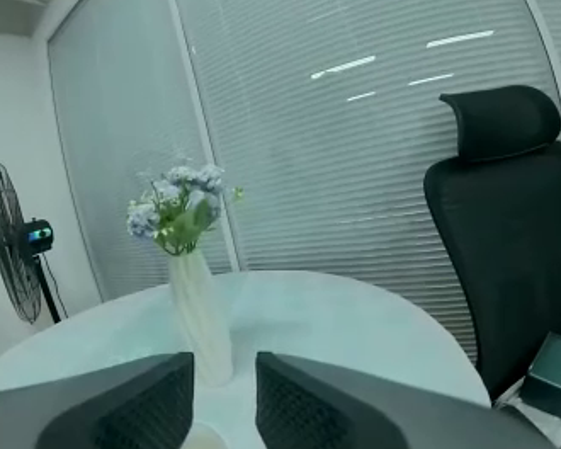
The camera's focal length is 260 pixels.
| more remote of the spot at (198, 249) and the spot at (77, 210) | spot at (77, 210) |
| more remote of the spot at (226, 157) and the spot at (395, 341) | spot at (226, 157) |
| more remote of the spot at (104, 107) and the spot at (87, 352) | spot at (104, 107) |
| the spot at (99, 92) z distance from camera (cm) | 99.2 |
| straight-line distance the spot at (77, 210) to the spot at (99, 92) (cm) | 74.1 |
